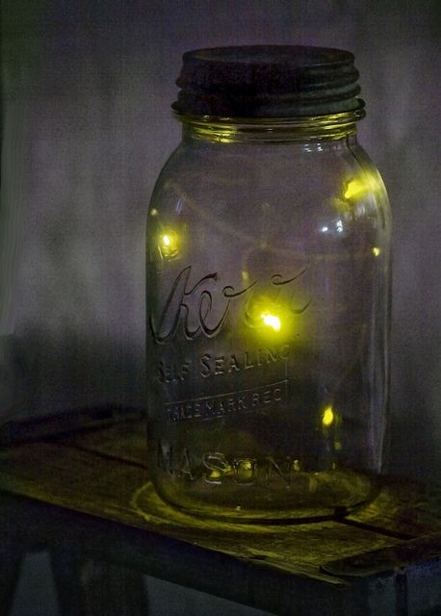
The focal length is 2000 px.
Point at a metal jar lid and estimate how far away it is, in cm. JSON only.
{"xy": [267, 82], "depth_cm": 74.8}
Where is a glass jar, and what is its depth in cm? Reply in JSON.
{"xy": [266, 293], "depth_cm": 80.6}
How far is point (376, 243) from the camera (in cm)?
79.7
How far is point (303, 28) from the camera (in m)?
0.882
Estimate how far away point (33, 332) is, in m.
0.947
